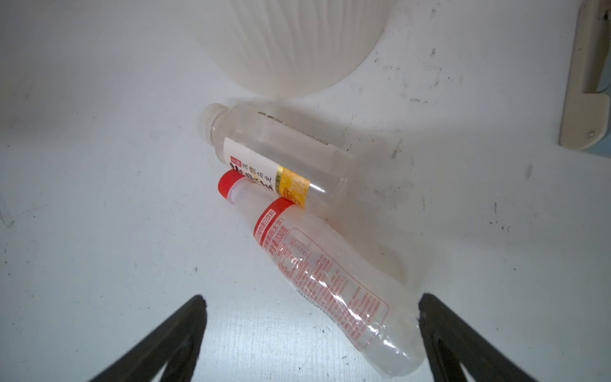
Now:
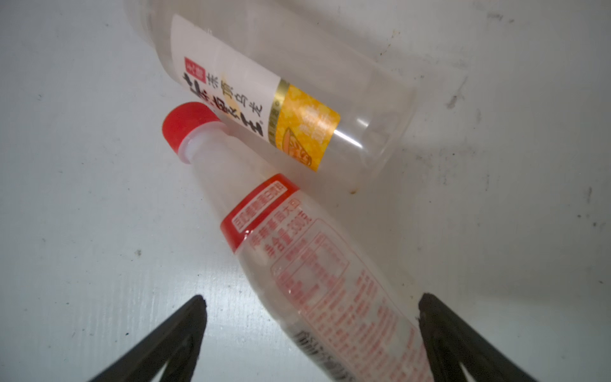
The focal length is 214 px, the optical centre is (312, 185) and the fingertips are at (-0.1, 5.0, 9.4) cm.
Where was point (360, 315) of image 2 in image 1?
[319, 281]
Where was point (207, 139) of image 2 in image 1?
[242, 187]
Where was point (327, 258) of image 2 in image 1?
[297, 251]
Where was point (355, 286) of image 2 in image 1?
[315, 265]
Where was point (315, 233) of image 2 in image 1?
[290, 238]
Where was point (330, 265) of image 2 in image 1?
[298, 255]
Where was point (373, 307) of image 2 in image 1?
[327, 277]
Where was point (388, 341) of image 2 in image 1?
[338, 294]
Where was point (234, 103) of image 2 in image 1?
[256, 176]
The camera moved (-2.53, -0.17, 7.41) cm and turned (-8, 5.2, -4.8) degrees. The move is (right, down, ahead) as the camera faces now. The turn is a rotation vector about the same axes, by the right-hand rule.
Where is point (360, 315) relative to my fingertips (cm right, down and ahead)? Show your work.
In image 1: (319, 281)
Lens distortion: small
Without the rotation = (319, 281) rotated by (8, -5.2, 4.8) degrees = (293, 247)
Disparity in y = 247 - 315 = -68 px
Pixels from centre = 247 - 185 = 62 px
Depth = (focal length × move down - pixels from centre × move ahead) / disparity = (214 × (-0.17) - 62 × 7.41) / (-68) = (-36.38 - 459.42) / (-68) = -495.8 / (-68) = 7.3 cm
Right of the camera ≈ 1.6 cm
Down from the camera ≈ 4.2 cm
Offset = (right, down, depth) - fingertips = (1.6, 4.2, 7.3) - (-0.1, 5.0, 9.4) = (1.7, -0.8, -2.1) cm
Is that point where the fingertips would close? maybe
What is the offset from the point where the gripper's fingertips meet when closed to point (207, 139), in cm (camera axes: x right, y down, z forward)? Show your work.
In image 1: (242, 187)
Lens distortion: small, but non-square pixels can throw off triangulation
Depth by eye ≈ 11.3 cm
Right of the camera = (x - centre x) × depth / focal length = (207 - 312) × 11.3 / 214 = -5.5 cm
Down from the camera = (y - centre y) × depth / focal length = (139 - 185) × 11.3 / 214 = -2.4 cm
Offset = (right, down, depth) - fingertips = (-5.5, -2.4, 11.3) - (-0.1, 5.0, 9.4) = (-5.4, -7.4, 1.9) cm
Is that point where the fingertips would close? no
